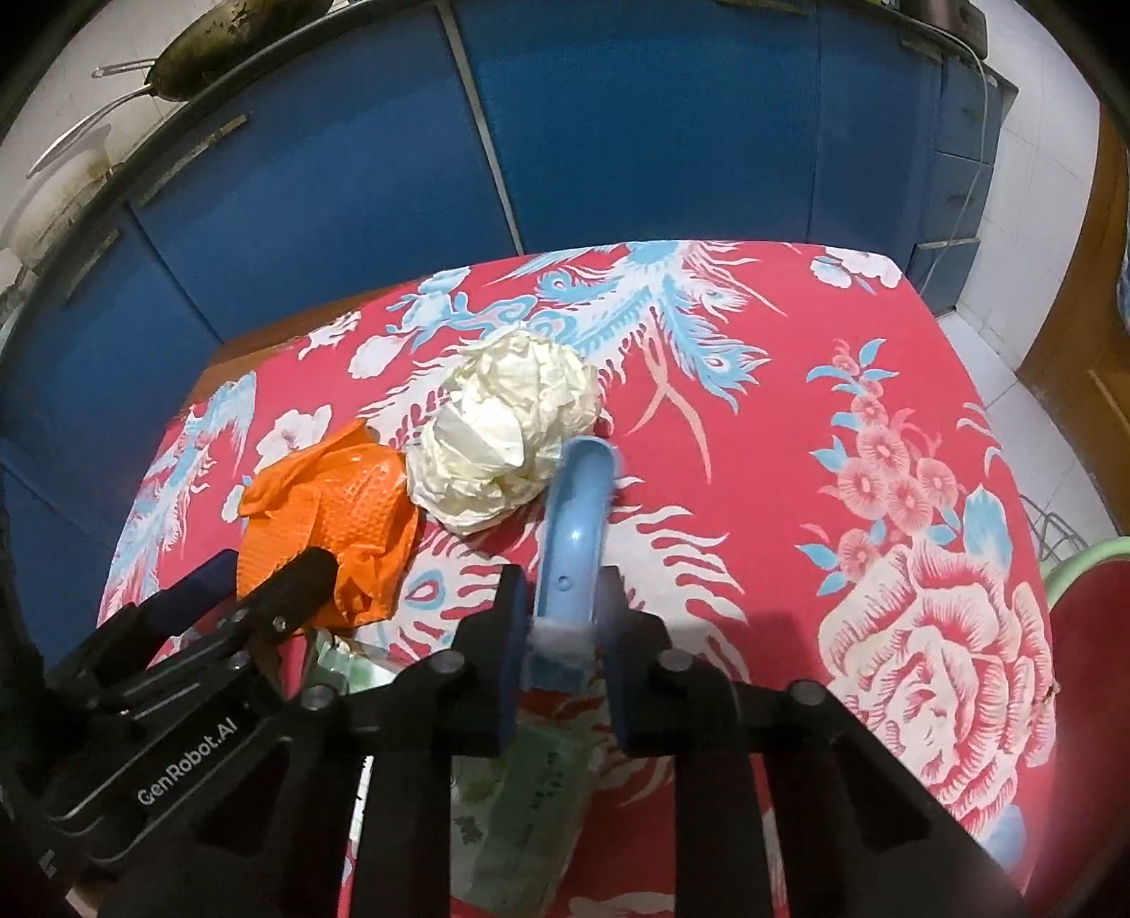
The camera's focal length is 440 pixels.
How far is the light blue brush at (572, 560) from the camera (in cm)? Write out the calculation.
Real size ~ 7.4 cm
Opposite edges: (555, 690), (589, 436)
Apparent size = sqrt((589 - 555)**2 + (690 - 436)**2) = 256 px
Depth = focal length * real size / apparent size = 440 * 7.4 / 256 = 12.7 cm
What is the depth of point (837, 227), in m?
0.544
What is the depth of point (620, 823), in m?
0.090
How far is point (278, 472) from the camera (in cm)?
15.8
